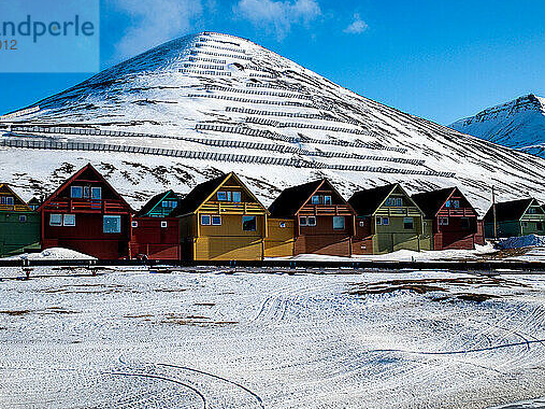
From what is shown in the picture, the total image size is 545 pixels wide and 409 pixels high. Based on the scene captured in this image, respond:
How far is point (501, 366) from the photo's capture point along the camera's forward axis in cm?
1178

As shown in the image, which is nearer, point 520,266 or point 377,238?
point 520,266

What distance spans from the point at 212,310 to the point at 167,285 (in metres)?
7.42

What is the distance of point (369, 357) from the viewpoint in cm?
1235

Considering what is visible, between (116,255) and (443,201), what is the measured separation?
3703 cm

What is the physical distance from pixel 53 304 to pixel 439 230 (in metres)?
50.6

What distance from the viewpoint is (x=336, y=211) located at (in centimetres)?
5425

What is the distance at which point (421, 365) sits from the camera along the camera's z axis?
1169 centimetres

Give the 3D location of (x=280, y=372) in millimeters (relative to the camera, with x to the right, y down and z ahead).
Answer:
(154, 3472, 11135)

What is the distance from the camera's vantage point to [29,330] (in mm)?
15253

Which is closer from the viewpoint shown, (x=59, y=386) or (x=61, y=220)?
(x=59, y=386)

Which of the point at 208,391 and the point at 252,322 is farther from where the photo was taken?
the point at 252,322

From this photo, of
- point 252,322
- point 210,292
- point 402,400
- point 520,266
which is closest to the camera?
point 402,400

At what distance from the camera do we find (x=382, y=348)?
13350 millimetres

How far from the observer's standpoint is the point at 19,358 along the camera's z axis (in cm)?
1201

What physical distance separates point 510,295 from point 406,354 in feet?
34.9

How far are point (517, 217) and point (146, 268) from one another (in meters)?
59.3

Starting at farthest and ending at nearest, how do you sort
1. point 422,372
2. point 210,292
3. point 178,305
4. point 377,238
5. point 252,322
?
1. point 377,238
2. point 210,292
3. point 178,305
4. point 252,322
5. point 422,372

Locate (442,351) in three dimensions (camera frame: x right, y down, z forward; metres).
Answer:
(4.16, 3.60, 13.33)

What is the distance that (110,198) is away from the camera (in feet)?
154

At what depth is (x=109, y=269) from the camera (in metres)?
33.2

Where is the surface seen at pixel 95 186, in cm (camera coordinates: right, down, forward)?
(-1538, -153, 4655)

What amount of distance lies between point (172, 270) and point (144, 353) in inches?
788
